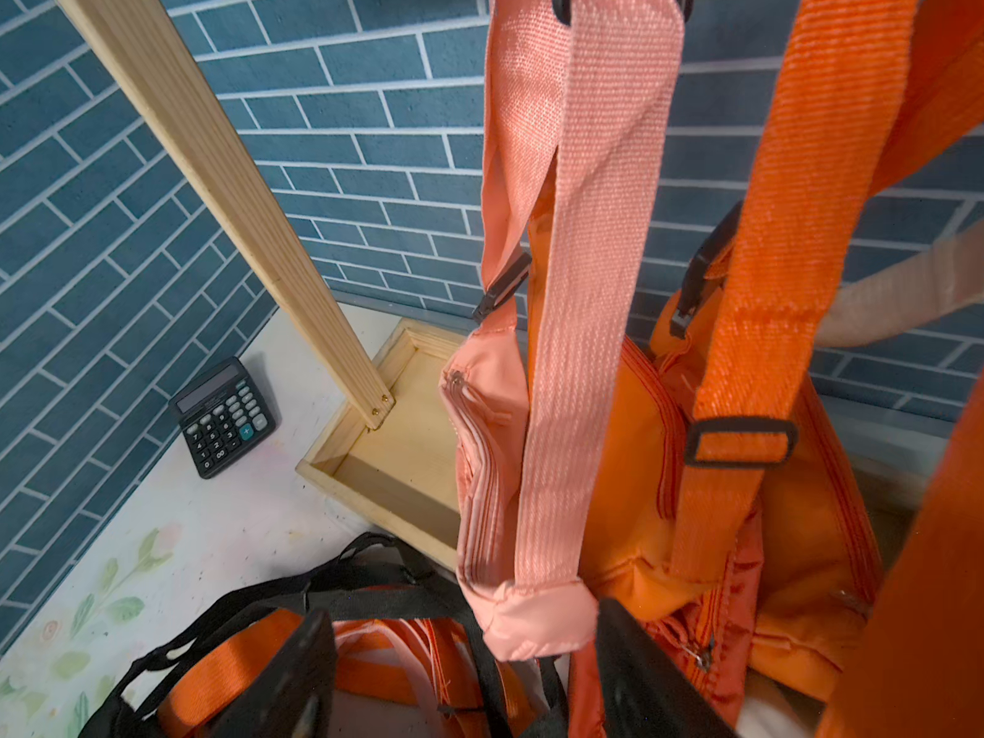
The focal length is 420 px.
how far in front of the tool tip is the strap near (845,64), along the approach
(Unit: cm)
Answer:
4.7 centimeters
The strap near (845,64) left of the gripper? Answer yes or no.
Answer:
no
